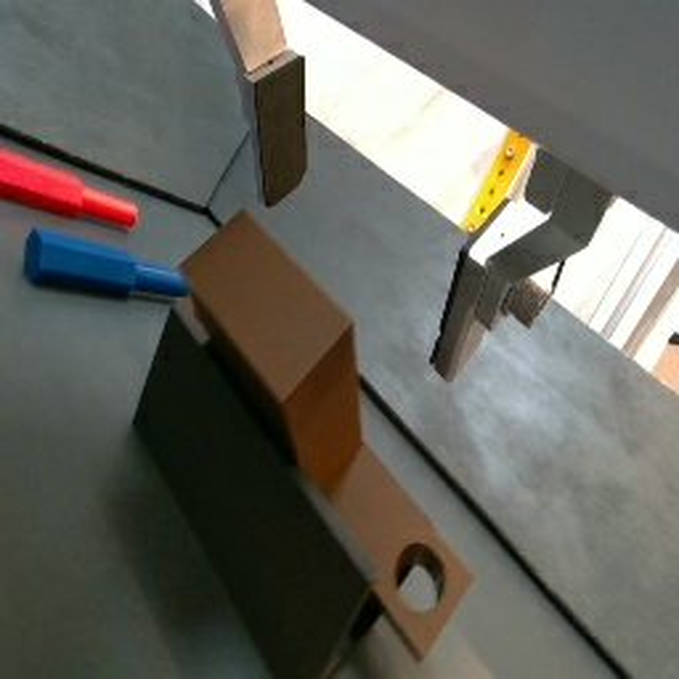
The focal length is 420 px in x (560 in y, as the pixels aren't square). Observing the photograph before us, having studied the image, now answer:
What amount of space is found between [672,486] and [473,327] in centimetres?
33.0

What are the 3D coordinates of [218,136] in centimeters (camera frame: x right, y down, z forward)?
(-14.6, -20.0, 53.4)

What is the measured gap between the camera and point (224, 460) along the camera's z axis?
160mm

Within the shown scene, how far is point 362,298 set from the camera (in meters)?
0.436

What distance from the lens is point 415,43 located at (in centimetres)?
7.0

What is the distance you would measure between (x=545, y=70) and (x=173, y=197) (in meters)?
0.473

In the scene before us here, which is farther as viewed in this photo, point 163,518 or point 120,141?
point 120,141

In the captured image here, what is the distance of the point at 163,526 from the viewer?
16.2 centimetres

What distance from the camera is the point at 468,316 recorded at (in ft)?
0.368

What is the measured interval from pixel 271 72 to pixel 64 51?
0.358 meters

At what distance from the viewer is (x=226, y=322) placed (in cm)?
13.5

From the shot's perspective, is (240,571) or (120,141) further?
(120,141)

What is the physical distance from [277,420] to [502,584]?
8.80 inches

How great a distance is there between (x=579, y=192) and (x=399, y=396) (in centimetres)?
30.5

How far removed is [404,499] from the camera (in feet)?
0.572

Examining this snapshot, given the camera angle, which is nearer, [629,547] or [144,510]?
[144,510]

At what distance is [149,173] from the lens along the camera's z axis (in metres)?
0.444

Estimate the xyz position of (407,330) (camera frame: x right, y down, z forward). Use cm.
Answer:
(7.5, -0.9, 41.4)

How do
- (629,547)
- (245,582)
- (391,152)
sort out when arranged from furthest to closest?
(391,152), (629,547), (245,582)

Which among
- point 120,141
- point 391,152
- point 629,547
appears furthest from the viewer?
point 391,152

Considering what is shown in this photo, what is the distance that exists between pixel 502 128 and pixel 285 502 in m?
0.514

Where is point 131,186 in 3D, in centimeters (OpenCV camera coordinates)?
(-21.1, -12.3, 43.5)

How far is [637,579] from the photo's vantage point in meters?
0.302
